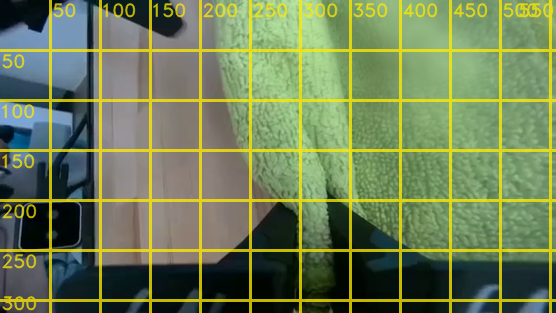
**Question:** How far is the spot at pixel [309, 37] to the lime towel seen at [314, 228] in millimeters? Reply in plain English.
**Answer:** The distance is about 75 mm.

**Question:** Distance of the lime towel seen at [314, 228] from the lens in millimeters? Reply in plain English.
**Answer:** About 83 mm.

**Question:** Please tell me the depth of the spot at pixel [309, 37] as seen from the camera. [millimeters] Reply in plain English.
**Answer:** 113 mm or so.

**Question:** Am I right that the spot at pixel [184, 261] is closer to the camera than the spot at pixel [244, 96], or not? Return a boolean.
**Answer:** false

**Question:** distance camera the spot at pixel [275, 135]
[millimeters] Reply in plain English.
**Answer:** About 96 mm.

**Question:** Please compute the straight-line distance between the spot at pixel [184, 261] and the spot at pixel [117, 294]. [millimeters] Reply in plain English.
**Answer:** It comes to 143 mm.

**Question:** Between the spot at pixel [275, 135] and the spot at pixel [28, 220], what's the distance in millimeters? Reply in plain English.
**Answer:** Somewhere around 271 mm.

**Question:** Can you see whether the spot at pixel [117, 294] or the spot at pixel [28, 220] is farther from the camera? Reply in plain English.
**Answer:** That would be the spot at pixel [28, 220].

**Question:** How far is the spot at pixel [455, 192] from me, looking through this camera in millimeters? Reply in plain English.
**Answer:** It's about 85 mm away.

